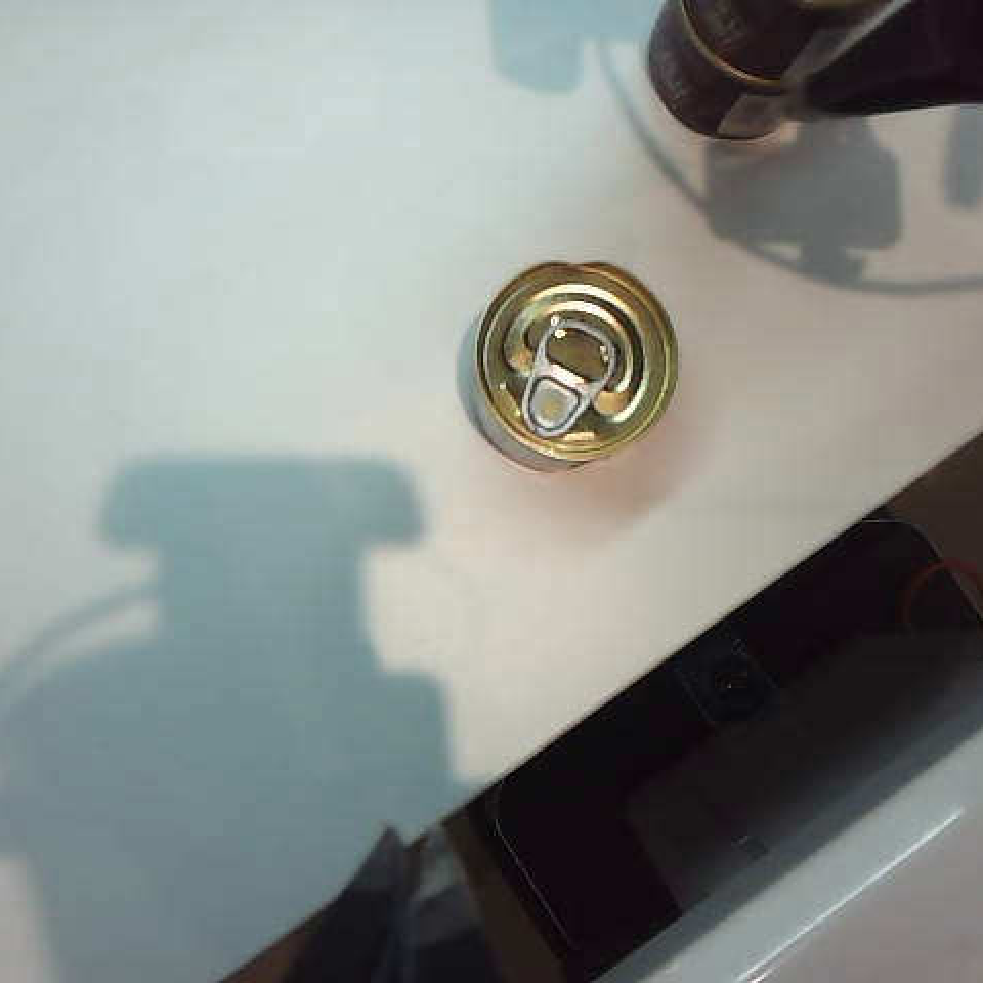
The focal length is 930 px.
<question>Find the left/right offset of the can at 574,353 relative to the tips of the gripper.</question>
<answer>27mm right.</answer>
